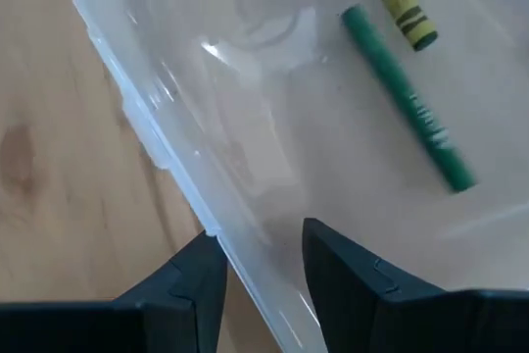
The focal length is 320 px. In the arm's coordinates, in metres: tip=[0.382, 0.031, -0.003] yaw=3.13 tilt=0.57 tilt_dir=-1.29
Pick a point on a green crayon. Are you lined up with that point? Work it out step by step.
Green crayon: at (409, 98)
Where the gripper would land: (267, 232)
Offset right in the picture ≈ 0.050 m
Offset up in the picture ≈ 0.045 m
Picture right, in the arm's axes = (cos(yaw), sin(yaw)) = (cos(3.13), sin(3.13)) = (-1.000, 0.012)
Picture up, in the arm's axes = (-sin(yaw), cos(yaw)) = (-0.012, -1.000)
Move = offset right · picture right + offset up · picture up = 0.050 · (-1.000, 0.012) + 0.045 · (-0.012, -1.000) = (-0.051, -0.044) m
Goal = tip + move = (0.382, 0.031) + (-0.051, -0.044) = (0.331, -0.013) m
Distance to move = √((-0.051)² + (-0.044)²) = 0.067 m
Lined up (within 0.02 m)? 0.067 ≥ 0.02, so no
